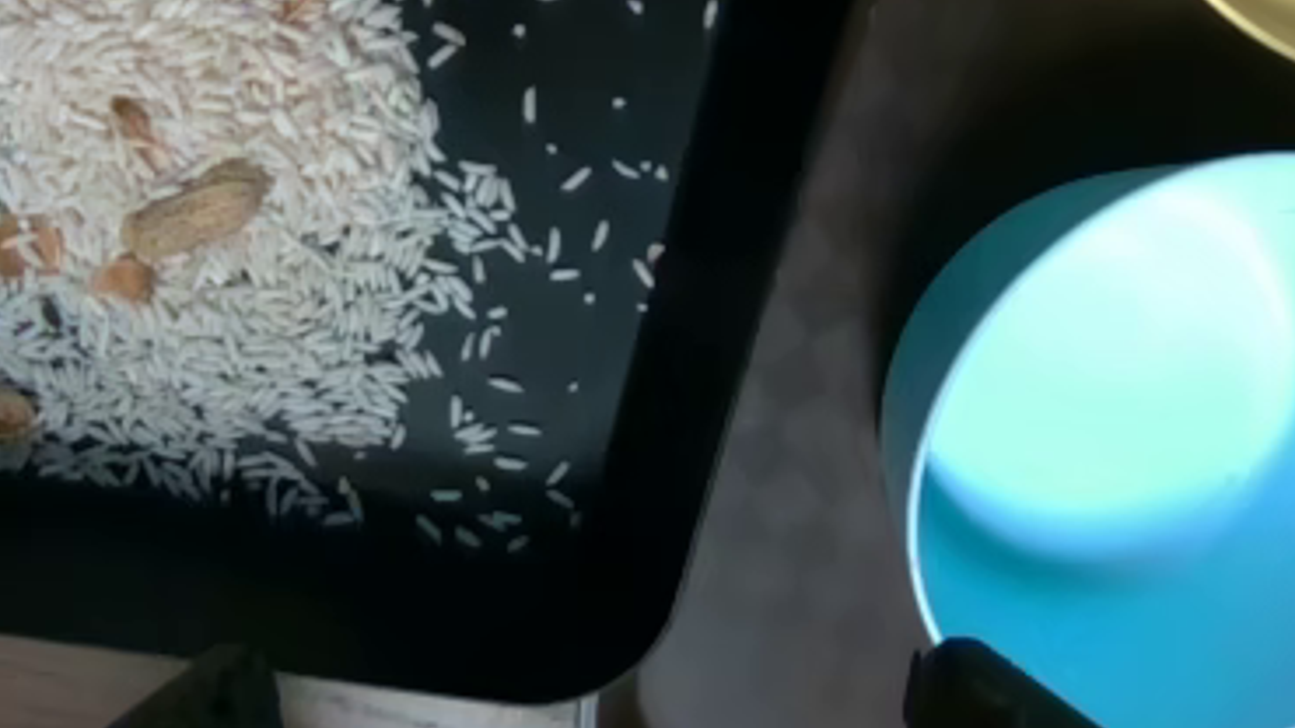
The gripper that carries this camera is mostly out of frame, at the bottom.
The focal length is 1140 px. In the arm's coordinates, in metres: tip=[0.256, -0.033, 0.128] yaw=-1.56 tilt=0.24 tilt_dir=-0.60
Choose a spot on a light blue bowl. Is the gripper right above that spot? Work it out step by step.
Light blue bowl: pixel (1212, 400)
Going straight down, the gripper lands at: (486, 295)
Gap right in the image ≈ 0.158 m
Gap up in the image ≈ -0.027 m
Image right, in the arm's axes = (cos(yaw), sin(yaw)) = (cos(-1.56), sin(-1.56)) = (0.011, -1.000)
Image up, in the arm's axes = (-sin(yaw), cos(yaw)) = (1.000, 0.011)
Move = gap right · image right + gap up · image up = 0.158 · (0.011, -1.000) + (-0.027) · (1.000, 0.011) = (-0.025, -0.158) m
Target = tip + move = (0.256, -0.033) + (-0.025, -0.158) = (0.231, -0.191) m
Distance to move = √((-0.025)² + (-0.158)²) = 0.160 m
Lined up (within 0.02 m)? 0.160 ≥ 0.02, so no
